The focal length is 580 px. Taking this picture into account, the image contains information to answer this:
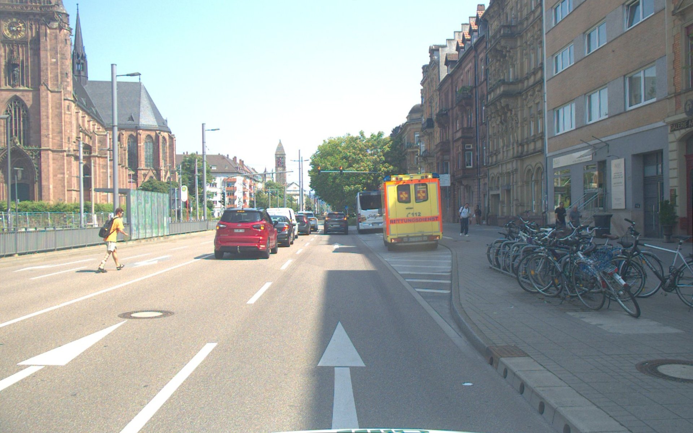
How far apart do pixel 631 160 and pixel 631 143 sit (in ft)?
2.39

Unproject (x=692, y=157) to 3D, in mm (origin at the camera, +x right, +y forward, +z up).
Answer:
(12801, 21929, 1979)

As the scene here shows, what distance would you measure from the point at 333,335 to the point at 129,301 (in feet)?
14.4

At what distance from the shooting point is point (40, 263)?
66.0ft

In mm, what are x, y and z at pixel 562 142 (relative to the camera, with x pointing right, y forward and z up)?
(12239, 33869, 3907)

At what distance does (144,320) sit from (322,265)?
9053 millimetres

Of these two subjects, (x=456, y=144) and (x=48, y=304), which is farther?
(x=456, y=144)

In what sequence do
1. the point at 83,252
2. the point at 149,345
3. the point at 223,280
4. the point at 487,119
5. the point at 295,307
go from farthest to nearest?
1. the point at 487,119
2. the point at 83,252
3. the point at 223,280
4. the point at 295,307
5. the point at 149,345

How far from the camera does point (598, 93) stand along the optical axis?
97.1 ft

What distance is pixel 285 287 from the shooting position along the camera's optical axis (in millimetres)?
12060

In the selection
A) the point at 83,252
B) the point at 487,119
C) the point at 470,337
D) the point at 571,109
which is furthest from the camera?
the point at 487,119

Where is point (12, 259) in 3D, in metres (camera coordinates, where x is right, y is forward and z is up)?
(-11.52, 19.73, -1.52)

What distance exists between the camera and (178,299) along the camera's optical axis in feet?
33.4

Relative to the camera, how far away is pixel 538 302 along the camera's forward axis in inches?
353

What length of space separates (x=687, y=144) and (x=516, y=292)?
53.6ft

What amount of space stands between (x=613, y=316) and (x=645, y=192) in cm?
2072

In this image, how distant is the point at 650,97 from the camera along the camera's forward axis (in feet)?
83.2

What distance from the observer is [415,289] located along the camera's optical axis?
11459 millimetres

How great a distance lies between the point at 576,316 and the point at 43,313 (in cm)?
775

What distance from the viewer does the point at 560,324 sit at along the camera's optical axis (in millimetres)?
7289

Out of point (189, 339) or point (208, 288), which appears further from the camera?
point (208, 288)

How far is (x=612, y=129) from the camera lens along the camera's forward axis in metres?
27.9

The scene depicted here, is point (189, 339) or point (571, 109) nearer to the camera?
point (189, 339)
